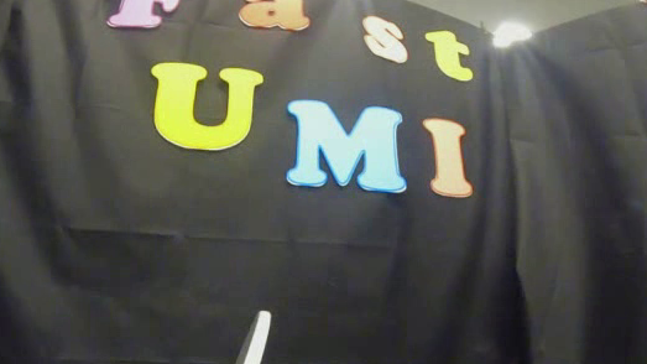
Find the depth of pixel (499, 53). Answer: approximately 164 centimeters
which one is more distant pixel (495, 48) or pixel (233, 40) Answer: pixel (495, 48)
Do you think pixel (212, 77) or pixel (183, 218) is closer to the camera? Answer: pixel (183, 218)
